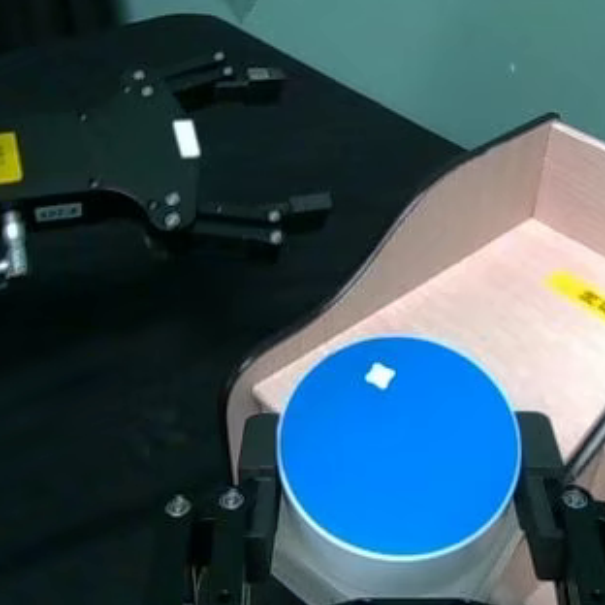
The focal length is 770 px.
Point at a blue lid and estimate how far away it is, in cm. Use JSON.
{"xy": [398, 452], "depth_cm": 14.6}
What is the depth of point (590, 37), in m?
0.49
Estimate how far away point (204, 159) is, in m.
0.57
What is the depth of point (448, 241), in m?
0.34
